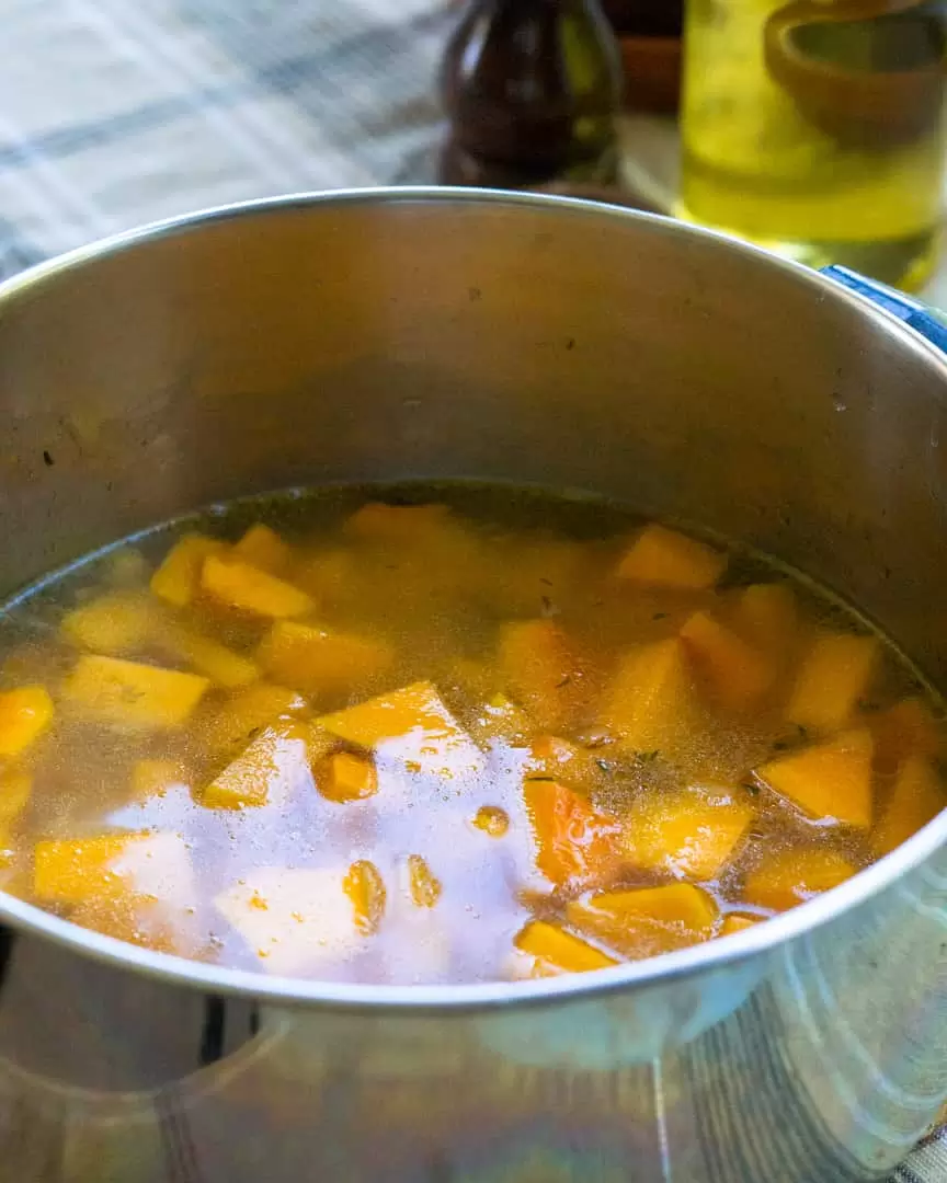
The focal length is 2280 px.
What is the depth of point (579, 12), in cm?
62.1
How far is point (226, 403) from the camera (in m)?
0.560
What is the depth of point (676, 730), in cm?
49.5
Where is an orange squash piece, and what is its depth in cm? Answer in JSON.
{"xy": [647, 918], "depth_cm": 43.7}
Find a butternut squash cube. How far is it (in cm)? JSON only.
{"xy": [409, 731], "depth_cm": 49.2}
